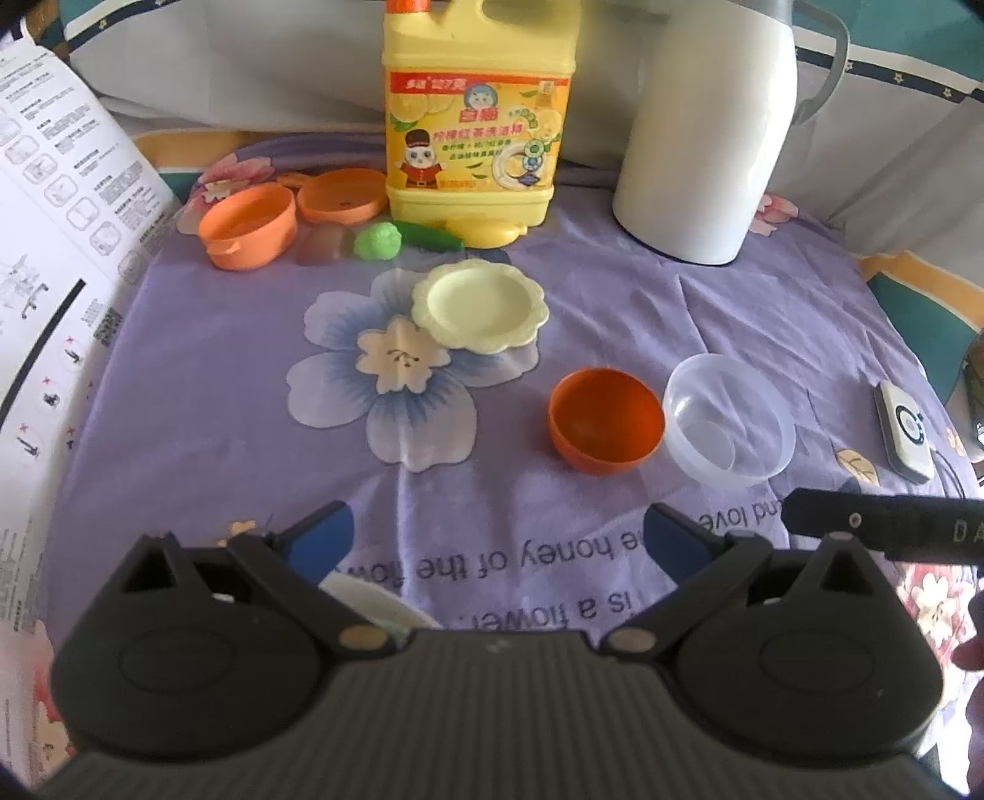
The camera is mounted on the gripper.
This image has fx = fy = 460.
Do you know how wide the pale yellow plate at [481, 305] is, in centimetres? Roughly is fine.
10

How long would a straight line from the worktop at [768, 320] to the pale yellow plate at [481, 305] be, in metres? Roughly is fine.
0.26

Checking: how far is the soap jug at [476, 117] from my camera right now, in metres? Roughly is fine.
0.31

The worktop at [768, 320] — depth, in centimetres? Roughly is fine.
36

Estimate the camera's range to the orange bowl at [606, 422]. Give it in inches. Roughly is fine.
11

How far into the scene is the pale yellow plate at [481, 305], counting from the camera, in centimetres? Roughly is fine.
34

